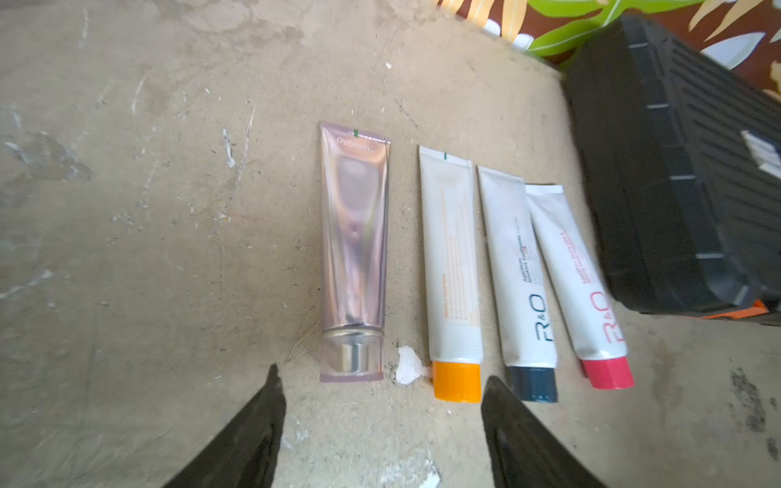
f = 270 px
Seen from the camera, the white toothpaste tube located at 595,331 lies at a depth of 20.3 cm.
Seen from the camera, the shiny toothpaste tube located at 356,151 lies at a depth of 19.5 cm.
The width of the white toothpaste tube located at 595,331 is 3.6 cm.
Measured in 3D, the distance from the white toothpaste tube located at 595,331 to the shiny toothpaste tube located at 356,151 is 21.5 cm.
